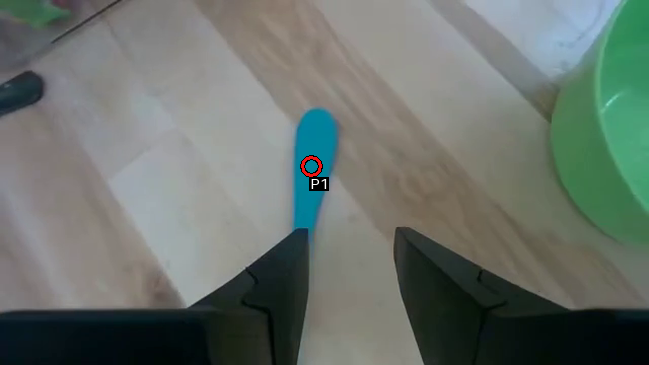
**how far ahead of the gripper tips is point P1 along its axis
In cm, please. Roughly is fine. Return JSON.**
{"value_cm": 5}

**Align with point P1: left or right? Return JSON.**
{"value": "left"}

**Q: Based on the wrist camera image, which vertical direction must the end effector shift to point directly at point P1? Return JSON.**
{"value": "up"}

